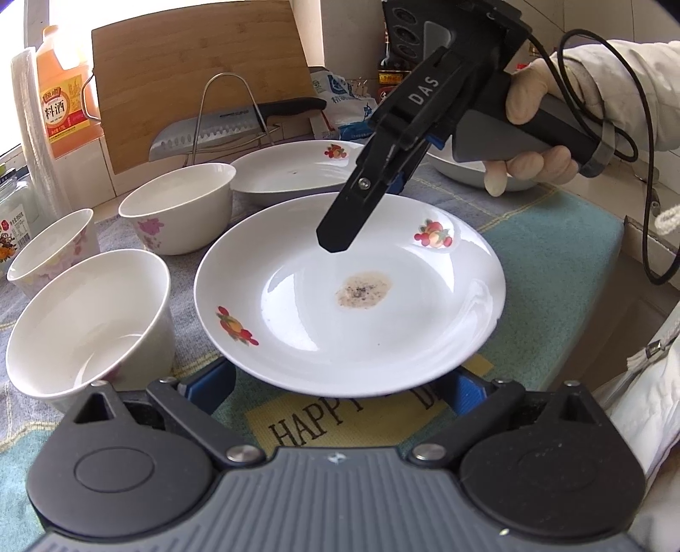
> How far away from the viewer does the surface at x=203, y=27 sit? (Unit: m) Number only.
0.341
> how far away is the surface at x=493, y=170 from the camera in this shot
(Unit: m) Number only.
0.173
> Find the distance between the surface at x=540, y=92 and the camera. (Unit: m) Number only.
0.136
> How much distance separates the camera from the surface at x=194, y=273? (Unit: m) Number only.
0.240
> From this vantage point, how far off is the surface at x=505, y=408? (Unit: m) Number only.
0.076
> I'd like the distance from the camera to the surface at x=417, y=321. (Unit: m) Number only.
0.170
